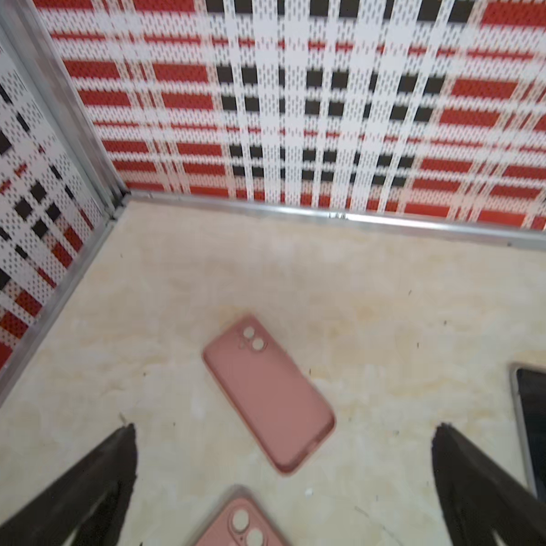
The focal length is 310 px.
* **gripper translation to the pink phone case at (x=242, y=503) (centimeters):** 3.4 to the left, 20.2 down, 9.4 forward
